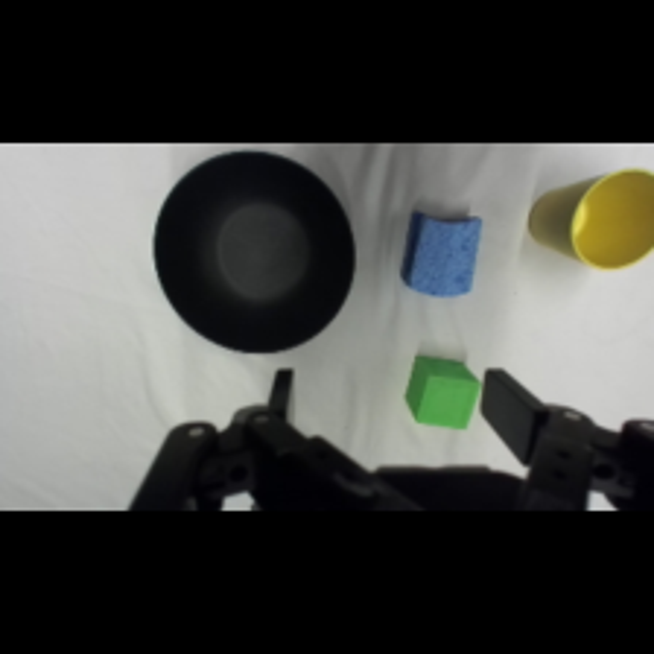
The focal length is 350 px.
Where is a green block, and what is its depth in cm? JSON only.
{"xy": [442, 392], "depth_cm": 36.4}
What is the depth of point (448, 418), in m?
0.374
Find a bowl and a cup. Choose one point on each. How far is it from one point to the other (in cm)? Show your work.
Bowl: at (255, 252), depth ≈ 36.4 cm
Cup: at (602, 220), depth ≈ 33.6 cm
Offset across the image ≈ 33.7 cm
Depth offset = 36.4 − 33.6 = 2.8 cm
Straight-line distance = √(offset across the image² + depth offset²) = √(33.7² + 2.8²) = 33.8 cm
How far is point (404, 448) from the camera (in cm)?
44.1
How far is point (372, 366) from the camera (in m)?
0.407
